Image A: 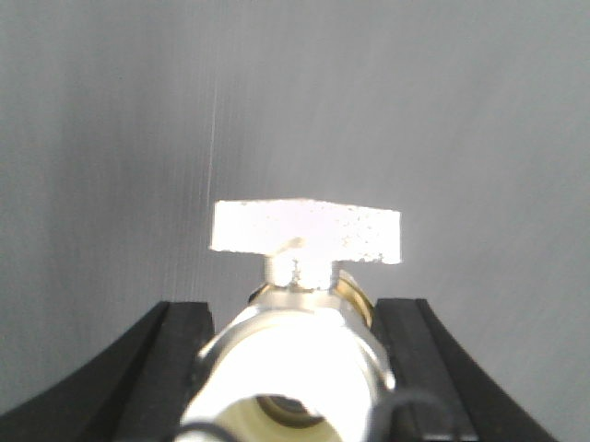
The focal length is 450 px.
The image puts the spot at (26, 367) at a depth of ten inches.
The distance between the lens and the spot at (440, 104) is twelve inches.
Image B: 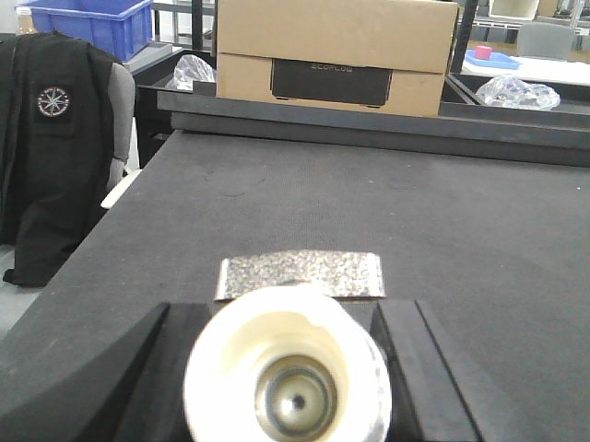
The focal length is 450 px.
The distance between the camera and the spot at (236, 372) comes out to three inches.
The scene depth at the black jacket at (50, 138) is thirty-nine inches.
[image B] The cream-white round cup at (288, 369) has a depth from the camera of four inches.
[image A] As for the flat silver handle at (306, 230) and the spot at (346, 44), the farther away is the spot at (346, 44).
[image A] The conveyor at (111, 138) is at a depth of eleven inches.
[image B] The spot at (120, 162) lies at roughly forty-four inches from the camera.
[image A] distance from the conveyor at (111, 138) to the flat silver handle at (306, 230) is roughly eight inches
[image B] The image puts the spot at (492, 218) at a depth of twenty-eight inches.
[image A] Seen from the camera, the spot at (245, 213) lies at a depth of five inches.
